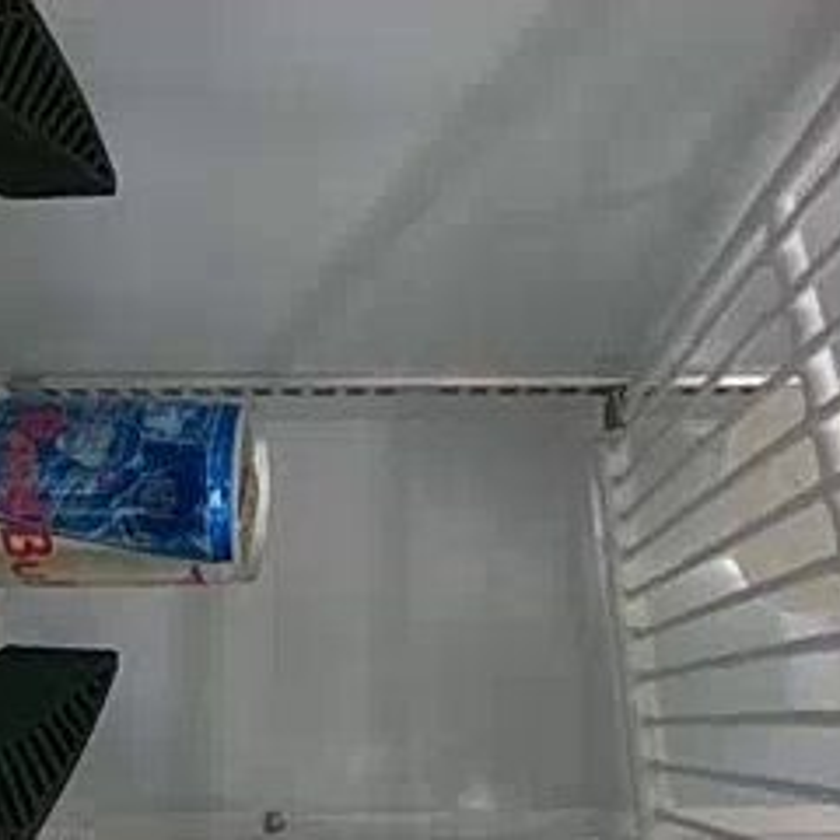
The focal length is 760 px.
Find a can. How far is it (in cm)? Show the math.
Position in the image: (26, 491)
Endpoints: (17, 400), (17, 582)
Apparent size = 582 - 400 = 182 px
Physical size ≈ 4.8 cm
Depth = focal length × physical size / apparent size = 760 × 4.8 / 182 = 20.0 cm
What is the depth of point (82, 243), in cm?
25.0
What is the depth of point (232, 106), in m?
0.19
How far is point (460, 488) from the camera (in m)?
0.37
